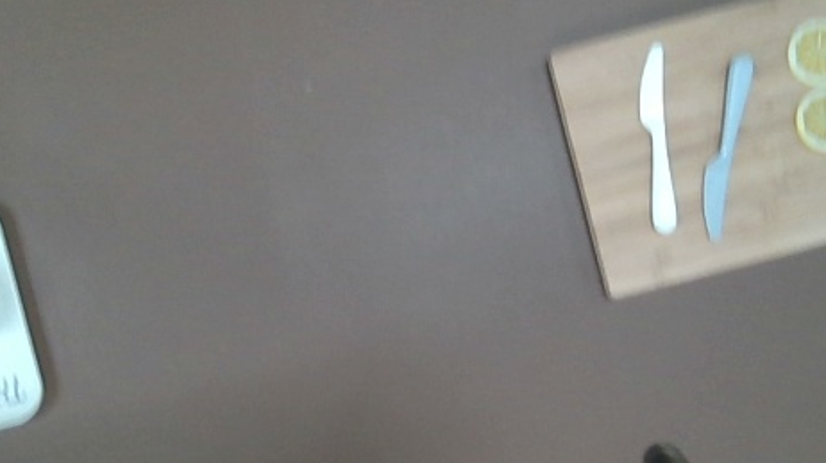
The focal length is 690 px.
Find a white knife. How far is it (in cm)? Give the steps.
Location: (662, 202)
Edge pixels: (649, 53), (664, 233)
Size in the image = sqrt((664 - 649)^2 + (233 - 53)^2) = 181 px
Physical size ≈ 16.9 cm
Depth = focal length * physical size / size in the image = 690 * 16.9 / 181 = 64.4 cm
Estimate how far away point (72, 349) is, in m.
0.671
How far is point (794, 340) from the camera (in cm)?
67.1
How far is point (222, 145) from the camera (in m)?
0.665
